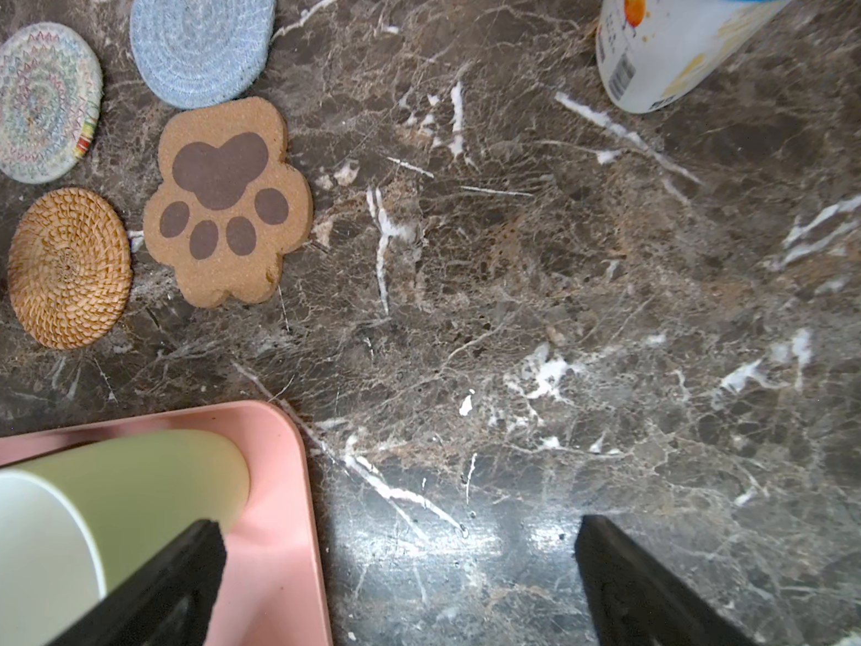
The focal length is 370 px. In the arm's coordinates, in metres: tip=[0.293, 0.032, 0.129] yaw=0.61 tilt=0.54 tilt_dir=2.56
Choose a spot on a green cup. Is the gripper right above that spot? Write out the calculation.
Green cup: pixel (101, 514)
Going straight down, the gripper lands at: (442, 426)
Gap right in the image ~ -0.118 m
Gap up in the image ~ -0.013 m
Image right, in the arm's axes = (cos(yaw), sin(yaw)) = (cos(0.61), sin(0.61)) = (0.820, 0.573)
Image up, in the arm's axes = (-sin(yaw), cos(yaw)) = (-0.573, 0.820)
Move = gap right * image right + gap up * image up = -0.118 * (0.820, 0.573) + (-0.013) * (-0.573, 0.820) = (-0.089, -0.078) m
Goal = tip + move = (0.293, 0.032) + (-0.089, -0.078) = (0.204, -0.046) m
Distance to move = sqrt((-0.089)**2 + (-0.078)**2) = 0.118 m
Lined up (within 0.02 m)? 0.118 >= 0.02, so no
